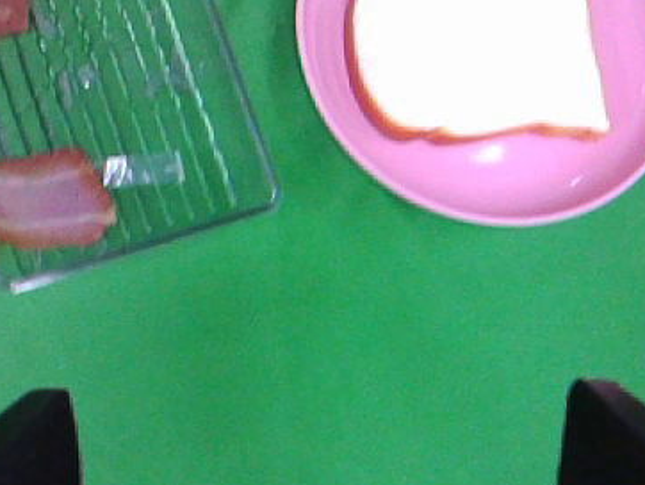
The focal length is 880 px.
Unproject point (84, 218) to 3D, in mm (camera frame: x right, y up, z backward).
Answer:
(-116, 12, -427)

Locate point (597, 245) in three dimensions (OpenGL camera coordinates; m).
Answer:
(0.148, -0.001, -0.475)

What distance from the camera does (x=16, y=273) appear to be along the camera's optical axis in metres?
0.423

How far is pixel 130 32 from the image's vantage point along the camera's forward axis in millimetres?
448

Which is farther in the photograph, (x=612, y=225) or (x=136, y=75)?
(x=612, y=225)

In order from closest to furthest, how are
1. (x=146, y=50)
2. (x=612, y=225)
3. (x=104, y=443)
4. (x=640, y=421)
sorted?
(x=640, y=421)
(x=104, y=443)
(x=146, y=50)
(x=612, y=225)

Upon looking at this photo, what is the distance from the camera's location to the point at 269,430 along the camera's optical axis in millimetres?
433

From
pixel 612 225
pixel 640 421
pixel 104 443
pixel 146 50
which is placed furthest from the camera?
pixel 612 225

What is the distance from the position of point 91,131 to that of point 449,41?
0.187 m

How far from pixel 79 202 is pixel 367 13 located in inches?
6.81

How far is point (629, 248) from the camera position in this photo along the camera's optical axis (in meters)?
0.478

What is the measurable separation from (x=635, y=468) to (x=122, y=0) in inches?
16.00

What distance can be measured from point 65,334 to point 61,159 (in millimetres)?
85

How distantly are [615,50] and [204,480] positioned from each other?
31.4cm

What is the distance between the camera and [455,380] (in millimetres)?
452

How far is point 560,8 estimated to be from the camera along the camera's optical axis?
0.462 metres

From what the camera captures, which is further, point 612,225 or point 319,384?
point 612,225

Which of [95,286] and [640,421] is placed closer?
[640,421]

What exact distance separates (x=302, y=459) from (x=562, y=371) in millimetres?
143

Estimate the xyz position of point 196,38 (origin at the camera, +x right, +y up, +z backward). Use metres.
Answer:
(-0.065, 0.105, -0.450)

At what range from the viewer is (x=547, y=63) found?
455mm

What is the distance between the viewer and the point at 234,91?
0.447 m

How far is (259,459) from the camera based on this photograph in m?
0.431
